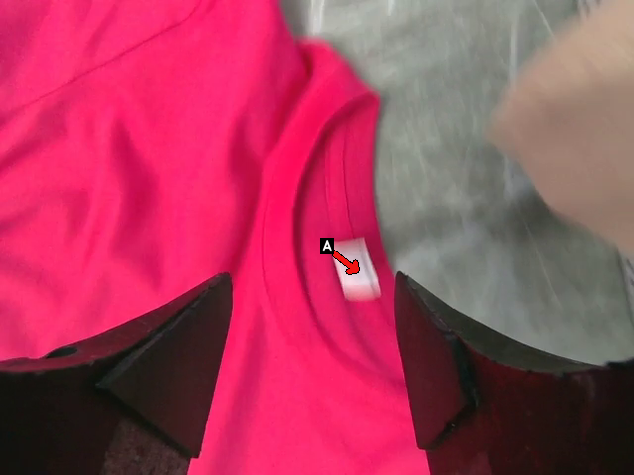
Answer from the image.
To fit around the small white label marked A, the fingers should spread 2.0 cm.
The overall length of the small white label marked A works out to 3.6 cm.
